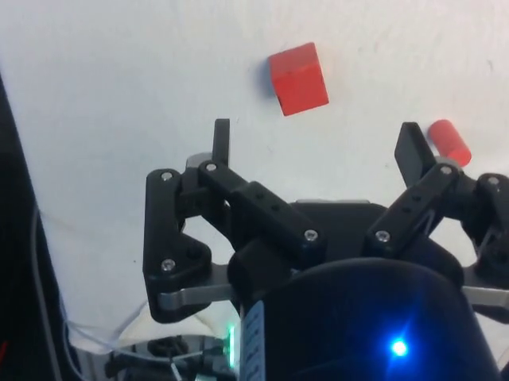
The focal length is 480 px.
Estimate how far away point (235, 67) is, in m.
0.525
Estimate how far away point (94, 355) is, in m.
0.843
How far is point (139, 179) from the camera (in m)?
0.620
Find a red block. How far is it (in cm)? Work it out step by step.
Position in the image: (296, 71)
Edge pixels: (289, 50), (307, 109)
Span in the image = √((307 - 289)² + (109 - 50)²) = 62 px
True span ≈ 6.4 cm
Depth = focal length · true span / span in the image = 480 · 6.4 / 62 = 49.5 cm
